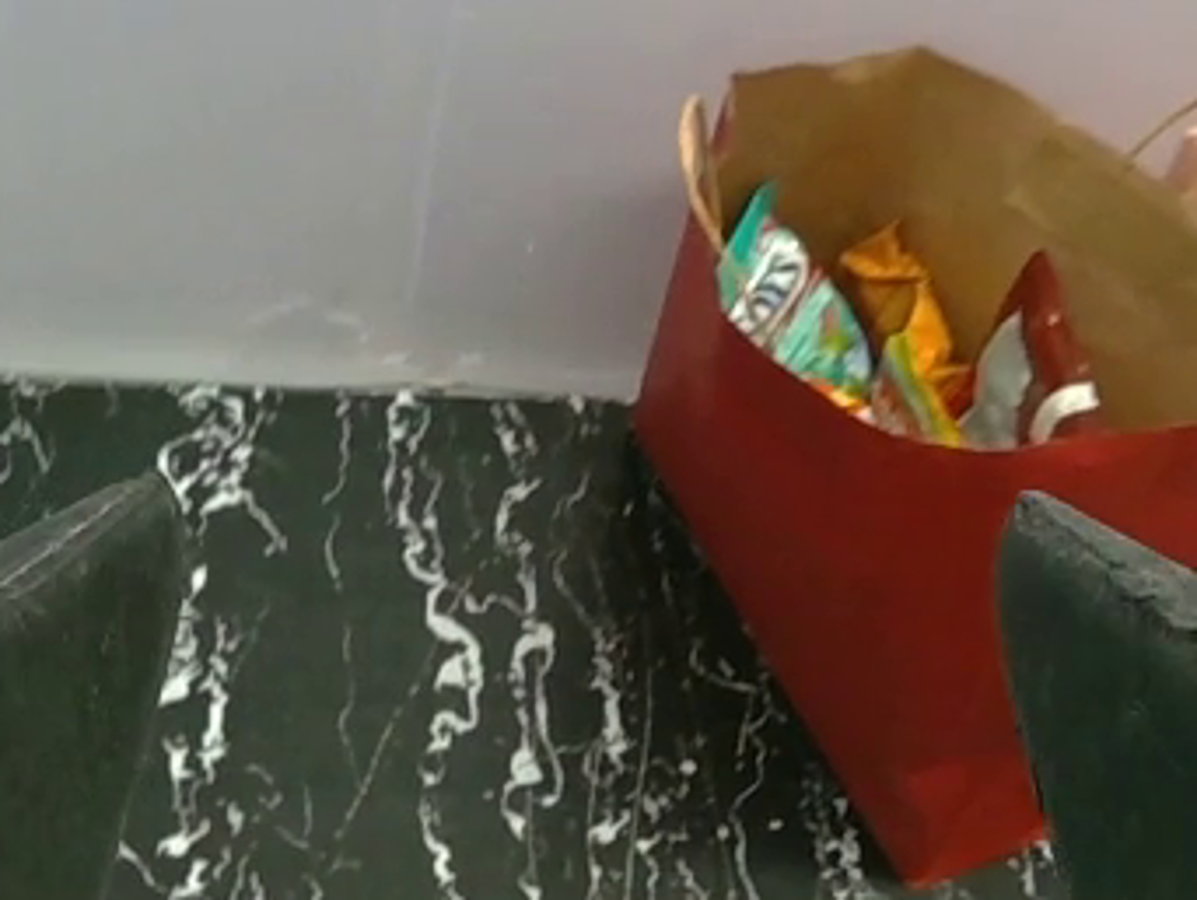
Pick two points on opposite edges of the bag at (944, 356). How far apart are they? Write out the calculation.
Actual size ≈ 30.4 cm
Opposite edges: (783, 686), (1061, 120)
Apparent size = √((1061 − 783)² + (686 − 120)²) = 631 px
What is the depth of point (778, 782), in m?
0.665
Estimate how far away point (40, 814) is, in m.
0.117
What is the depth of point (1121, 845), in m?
0.116
